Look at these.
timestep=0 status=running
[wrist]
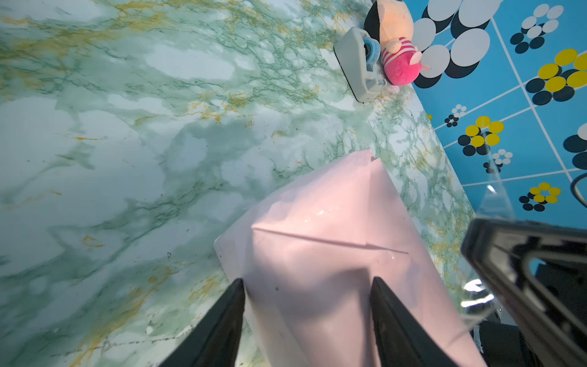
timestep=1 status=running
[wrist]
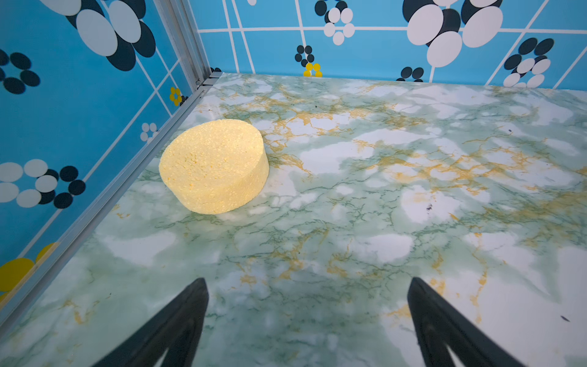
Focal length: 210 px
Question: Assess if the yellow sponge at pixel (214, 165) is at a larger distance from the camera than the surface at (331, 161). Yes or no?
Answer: no

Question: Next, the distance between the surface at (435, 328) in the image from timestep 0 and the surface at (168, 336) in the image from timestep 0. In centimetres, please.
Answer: 17.1

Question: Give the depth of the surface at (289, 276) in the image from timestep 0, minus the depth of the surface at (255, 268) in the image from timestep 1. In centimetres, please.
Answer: -9.2

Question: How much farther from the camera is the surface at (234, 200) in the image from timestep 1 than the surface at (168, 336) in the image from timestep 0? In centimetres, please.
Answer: 5.4

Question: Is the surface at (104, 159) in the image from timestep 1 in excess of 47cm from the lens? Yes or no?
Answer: no

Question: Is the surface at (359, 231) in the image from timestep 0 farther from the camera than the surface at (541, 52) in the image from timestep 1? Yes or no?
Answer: no

